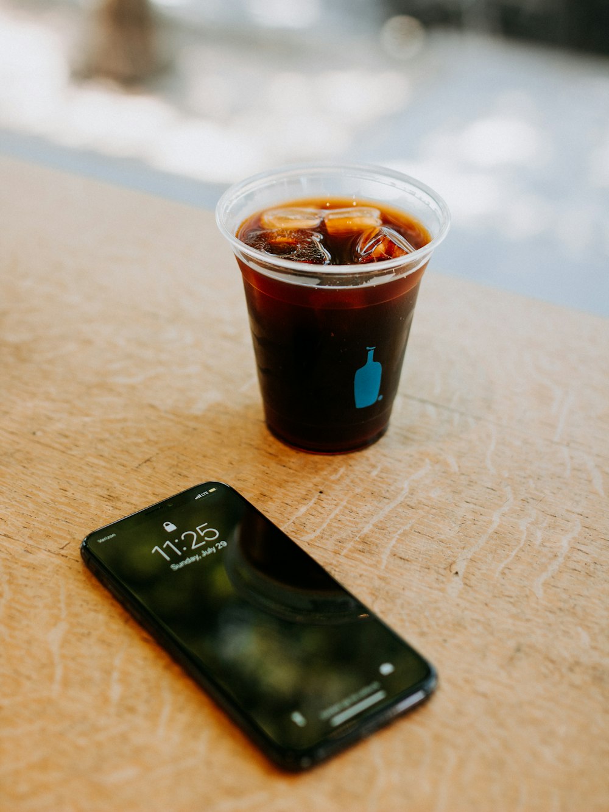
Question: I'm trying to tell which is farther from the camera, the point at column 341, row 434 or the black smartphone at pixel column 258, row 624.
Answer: The point at column 341, row 434.

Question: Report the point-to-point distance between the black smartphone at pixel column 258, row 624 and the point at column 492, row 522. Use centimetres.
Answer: 11.1 cm.

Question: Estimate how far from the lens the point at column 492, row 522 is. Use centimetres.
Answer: 45.5 cm.

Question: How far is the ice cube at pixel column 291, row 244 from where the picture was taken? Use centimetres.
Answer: 45.8 cm.

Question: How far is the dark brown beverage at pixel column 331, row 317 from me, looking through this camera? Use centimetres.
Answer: 44.1 cm.

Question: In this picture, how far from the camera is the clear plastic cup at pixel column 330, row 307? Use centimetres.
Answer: 43.8 cm.

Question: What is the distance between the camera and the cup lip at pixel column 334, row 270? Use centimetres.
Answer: 42.1 cm.

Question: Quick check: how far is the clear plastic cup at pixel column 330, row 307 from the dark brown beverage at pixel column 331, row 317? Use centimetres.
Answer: 0.5 cm.

